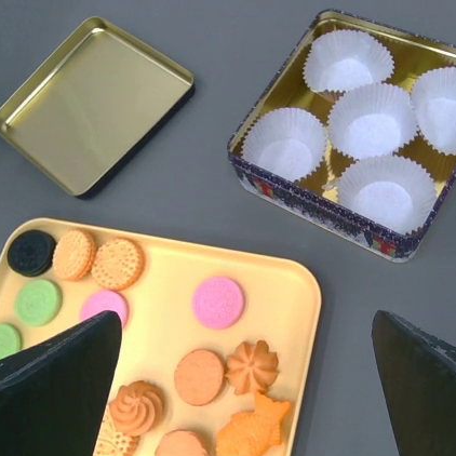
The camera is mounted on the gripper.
Query: Grasp planning: width of the pink cookie at column 218, row 297? I need it in m. Return JSON.
Result: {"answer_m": 0.044}
Query: Calculate the distance from the gold tin at column 106, row 89 to the pink cookie at column 218, row 297. I need it in m. Return JSON.
Result: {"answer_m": 0.279}
Query: Out of the pink cookie at column 218, row 297 and the gold tin at column 106, row 89, which one is the farther away? Return JSON.
Result: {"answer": "gold tin"}
